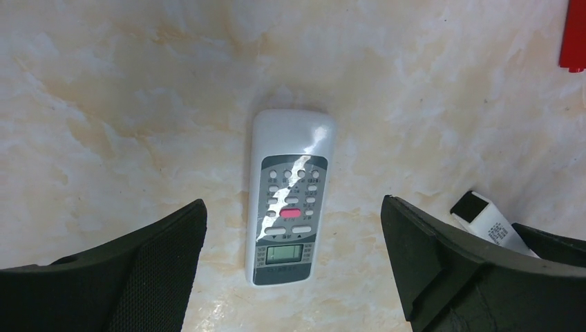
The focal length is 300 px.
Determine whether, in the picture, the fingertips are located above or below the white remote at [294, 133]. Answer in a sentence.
The fingertips appear below the white remote at [294, 133] in the picture.
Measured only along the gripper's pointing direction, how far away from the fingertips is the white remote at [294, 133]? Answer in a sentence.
Counting only the direction the gripper points, the white remote at [294, 133] is ahead of the jaw tips by 56 millimeters.
